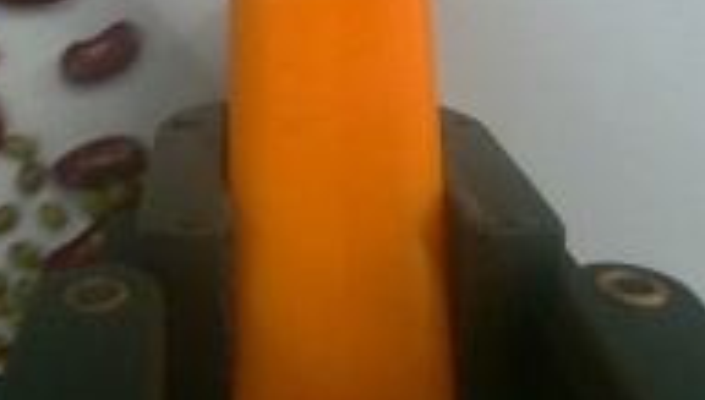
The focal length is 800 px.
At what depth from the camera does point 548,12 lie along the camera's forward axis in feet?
0.571

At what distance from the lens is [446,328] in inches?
3.09

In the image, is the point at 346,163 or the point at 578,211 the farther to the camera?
the point at 578,211

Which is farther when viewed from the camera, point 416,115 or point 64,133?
point 64,133

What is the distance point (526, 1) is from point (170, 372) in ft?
0.425

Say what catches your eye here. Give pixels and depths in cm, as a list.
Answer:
- handle (332, 16): 7.8 cm

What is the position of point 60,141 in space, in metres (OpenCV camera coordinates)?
(-0.050, -0.010, 0.130)

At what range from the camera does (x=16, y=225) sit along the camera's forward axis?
0.410 ft

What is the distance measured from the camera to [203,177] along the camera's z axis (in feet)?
0.273

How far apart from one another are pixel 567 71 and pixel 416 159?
10.5cm

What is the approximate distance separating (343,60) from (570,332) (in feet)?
0.105

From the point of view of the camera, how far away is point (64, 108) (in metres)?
0.131

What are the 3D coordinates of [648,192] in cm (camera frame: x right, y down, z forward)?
(6.2, -0.2, 17.7)

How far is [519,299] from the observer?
78mm

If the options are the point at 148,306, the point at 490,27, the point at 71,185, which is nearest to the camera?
the point at 148,306

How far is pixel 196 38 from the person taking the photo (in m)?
0.142

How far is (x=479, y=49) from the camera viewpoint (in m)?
0.166
